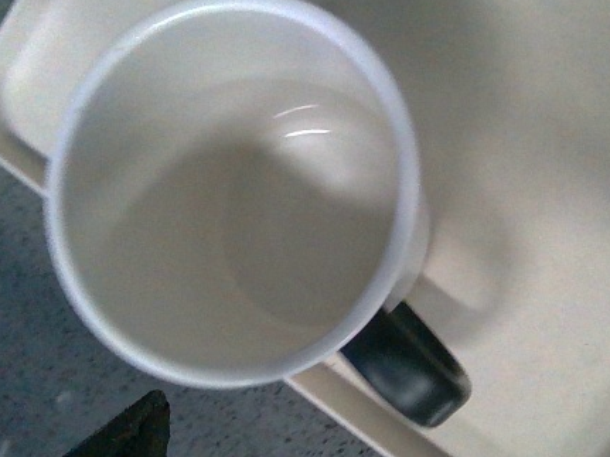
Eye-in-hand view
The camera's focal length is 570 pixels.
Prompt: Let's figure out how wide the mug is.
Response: Just about 9.1 centimetres.

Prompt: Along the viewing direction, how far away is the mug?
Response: Depth: 21.9 centimetres.

